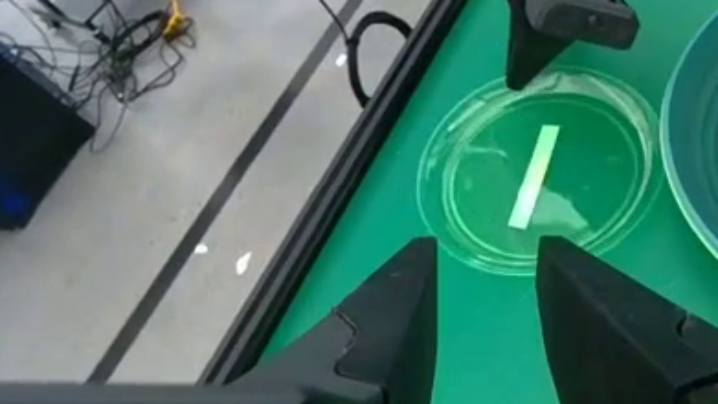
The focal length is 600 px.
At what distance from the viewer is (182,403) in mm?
36

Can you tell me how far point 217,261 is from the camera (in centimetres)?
170.0

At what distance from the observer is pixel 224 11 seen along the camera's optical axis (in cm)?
238.1

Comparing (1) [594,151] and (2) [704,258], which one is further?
(1) [594,151]

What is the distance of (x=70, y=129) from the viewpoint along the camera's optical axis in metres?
2.277

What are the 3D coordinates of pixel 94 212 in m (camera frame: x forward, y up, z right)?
(2.078, -0.029, -0.858)

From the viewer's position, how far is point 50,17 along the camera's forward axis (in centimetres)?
277.5

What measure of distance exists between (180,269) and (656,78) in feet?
5.170

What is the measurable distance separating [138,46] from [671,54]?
7.947 ft

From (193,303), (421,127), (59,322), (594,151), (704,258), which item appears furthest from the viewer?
(59,322)

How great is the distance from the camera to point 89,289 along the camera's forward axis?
188.7 cm

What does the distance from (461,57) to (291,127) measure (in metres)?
1.427

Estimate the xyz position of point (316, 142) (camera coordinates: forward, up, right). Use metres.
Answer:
(1.760, 0.176, -0.116)

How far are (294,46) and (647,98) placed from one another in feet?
5.913

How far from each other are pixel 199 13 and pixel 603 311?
8.552ft

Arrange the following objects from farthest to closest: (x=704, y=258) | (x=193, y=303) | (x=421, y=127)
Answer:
(x=193, y=303)
(x=421, y=127)
(x=704, y=258)

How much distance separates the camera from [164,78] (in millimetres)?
2326

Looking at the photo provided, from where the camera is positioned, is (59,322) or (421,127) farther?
(59,322)

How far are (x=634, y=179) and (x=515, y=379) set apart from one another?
0.447ft

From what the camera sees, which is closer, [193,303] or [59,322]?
[193,303]

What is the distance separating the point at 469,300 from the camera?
348 mm

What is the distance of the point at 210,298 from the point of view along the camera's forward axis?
1.646 metres

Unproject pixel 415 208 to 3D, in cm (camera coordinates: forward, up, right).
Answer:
(40.0, -0.4, 3.9)
